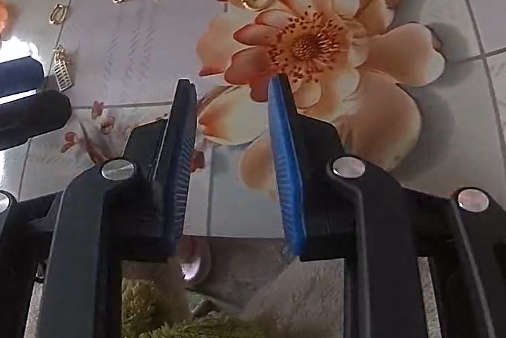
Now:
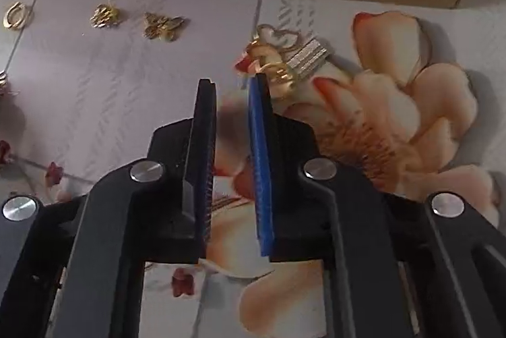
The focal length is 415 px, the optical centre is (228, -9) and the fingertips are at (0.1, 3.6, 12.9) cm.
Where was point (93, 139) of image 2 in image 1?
[124, 77]
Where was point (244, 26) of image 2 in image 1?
out of view
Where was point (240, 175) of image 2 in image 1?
[230, 69]
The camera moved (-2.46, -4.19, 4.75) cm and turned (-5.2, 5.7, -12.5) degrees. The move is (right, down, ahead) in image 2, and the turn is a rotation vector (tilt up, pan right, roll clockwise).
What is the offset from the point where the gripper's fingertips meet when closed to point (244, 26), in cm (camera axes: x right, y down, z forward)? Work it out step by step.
Match in image 1: out of view, so can't triangulate
Depth: about 14.8 cm
Right of the camera = (x - centre x) * depth / focal length = (244 - 228) * 14.8 / 415 = 0.6 cm
Down from the camera = (y - centre y) * depth / focal length = (26 - (-9)) * 14.8 / 415 = 1.2 cm
From the fingertips = (right, down, depth) - fingertips = (0.6, 1.2, 14.8) - (0.1, 3.6, 12.9) = (0.5, -2.4, 1.9) cm
Would the fingertips close on that exact spot? no
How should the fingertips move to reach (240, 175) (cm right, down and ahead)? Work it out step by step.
Match in image 1: (230, 69)
Lens distortion: too large to triangulate
Depth: about 11.8 cm
Right of the camera: about 0.4 cm
Down from the camera: about 5.6 cm
From the fingertips = (right, down, depth) - fingertips = (0.4, 5.6, 11.8) - (0.1, 3.6, 12.9) = (0.3, 2.0, -1.1) cm
Would the fingertips close on that exact spot? maybe
